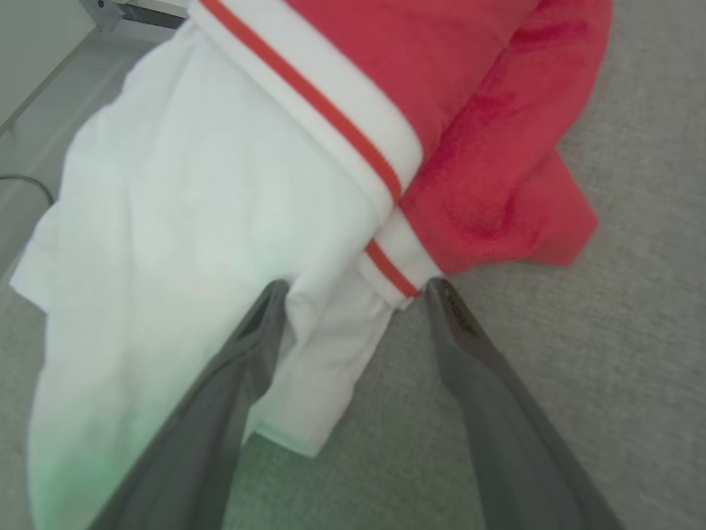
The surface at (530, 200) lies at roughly 0.09 m from the camera.
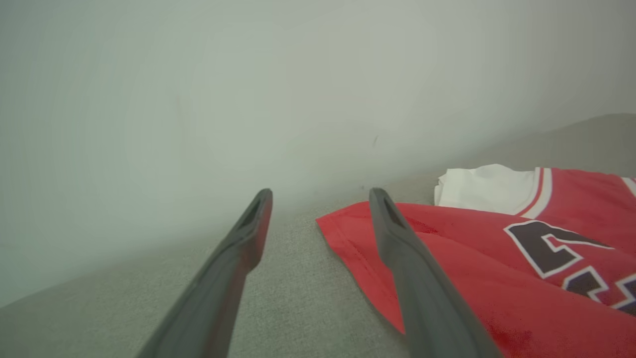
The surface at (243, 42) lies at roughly 0.28 m from the camera.
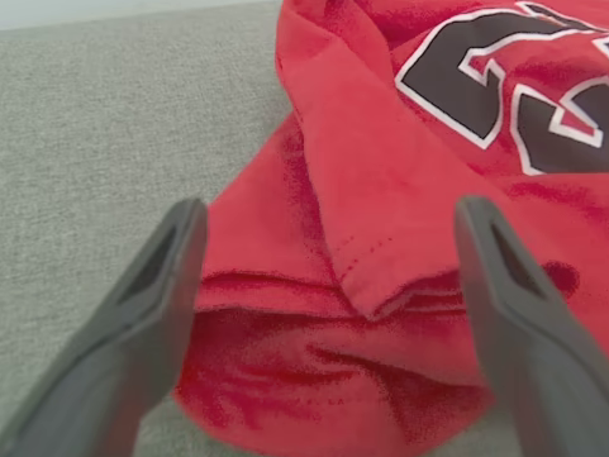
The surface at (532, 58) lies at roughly 0.19 m from the camera.
